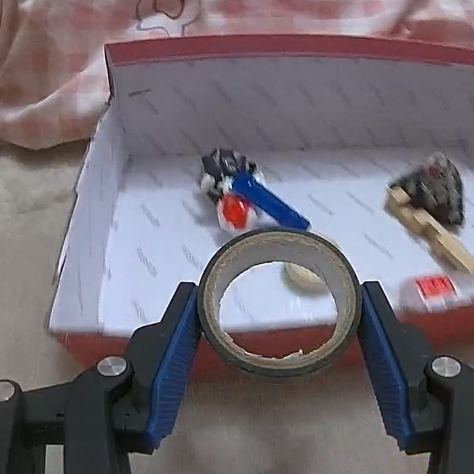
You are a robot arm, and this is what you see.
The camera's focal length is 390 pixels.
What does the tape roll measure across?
47 mm

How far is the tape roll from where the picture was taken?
123 mm

